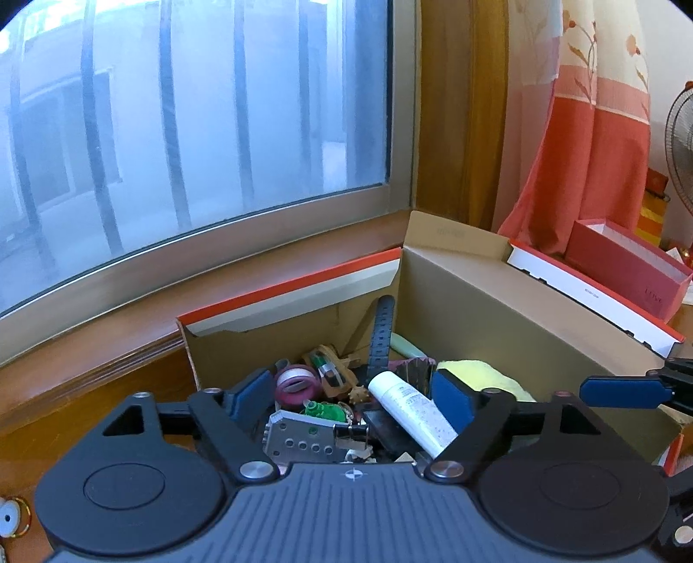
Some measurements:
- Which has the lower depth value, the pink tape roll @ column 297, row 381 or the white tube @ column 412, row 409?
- The white tube, by the look of it.
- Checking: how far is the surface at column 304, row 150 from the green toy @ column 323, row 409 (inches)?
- Best guess: 13.3 inches.
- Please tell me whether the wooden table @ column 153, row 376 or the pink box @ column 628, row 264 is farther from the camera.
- That would be the pink box.
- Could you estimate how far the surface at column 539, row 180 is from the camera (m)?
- About 0.590 metres from the camera.
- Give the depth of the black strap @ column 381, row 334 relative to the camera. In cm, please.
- Depth: 31.9 centimetres.
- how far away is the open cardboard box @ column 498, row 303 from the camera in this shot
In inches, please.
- Maybe 10.6 inches.
